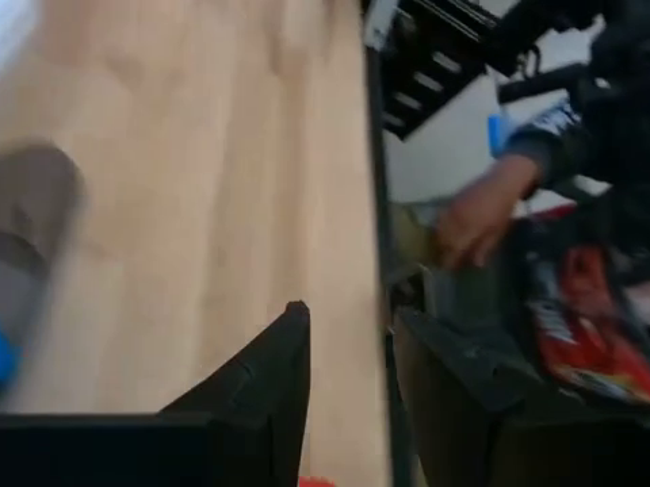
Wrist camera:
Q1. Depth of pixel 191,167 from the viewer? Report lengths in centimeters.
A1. 36.5 centimeters

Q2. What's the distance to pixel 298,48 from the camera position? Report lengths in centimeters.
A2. 51.0 centimeters

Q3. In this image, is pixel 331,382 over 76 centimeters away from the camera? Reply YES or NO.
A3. NO

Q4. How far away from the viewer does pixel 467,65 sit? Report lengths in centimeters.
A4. 72.7 centimeters

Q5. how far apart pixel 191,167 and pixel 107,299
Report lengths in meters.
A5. 0.133 meters

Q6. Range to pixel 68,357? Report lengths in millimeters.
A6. 257 millimeters

